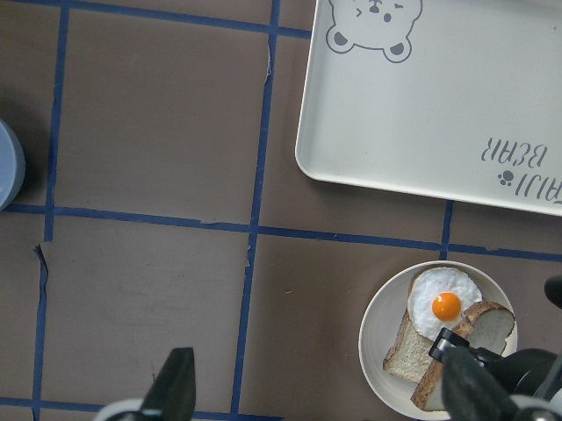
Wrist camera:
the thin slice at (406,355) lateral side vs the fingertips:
Right
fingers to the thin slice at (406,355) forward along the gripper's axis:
32.5cm
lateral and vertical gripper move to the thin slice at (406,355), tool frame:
13.5cm to the right, then 15.6cm down
